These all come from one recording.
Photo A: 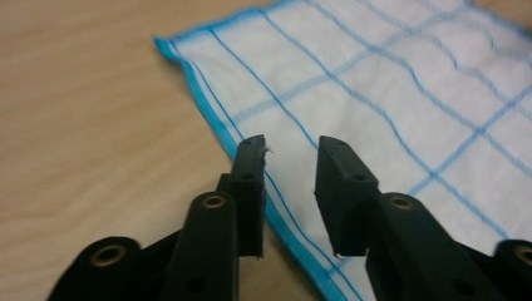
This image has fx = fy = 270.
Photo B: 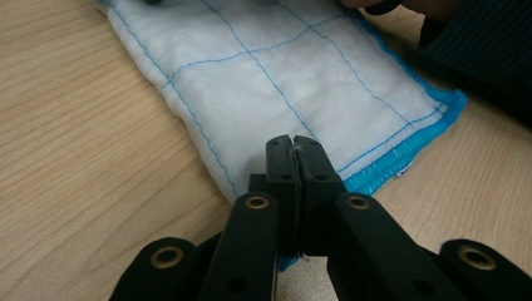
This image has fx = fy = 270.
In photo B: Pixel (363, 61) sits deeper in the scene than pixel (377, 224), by 10 centimetres.
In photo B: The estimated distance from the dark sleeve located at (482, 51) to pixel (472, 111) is 4 centimetres.
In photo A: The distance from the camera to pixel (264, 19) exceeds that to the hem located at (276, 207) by 9 centimetres.
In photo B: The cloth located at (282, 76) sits 14 centimetres from the camera.
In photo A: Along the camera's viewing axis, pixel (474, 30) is 23 centimetres out.
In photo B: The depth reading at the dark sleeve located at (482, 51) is 14 centimetres.
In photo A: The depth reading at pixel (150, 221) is 13 centimetres.
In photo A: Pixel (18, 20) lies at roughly 21 centimetres from the camera.
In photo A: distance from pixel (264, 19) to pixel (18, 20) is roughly 19 centimetres
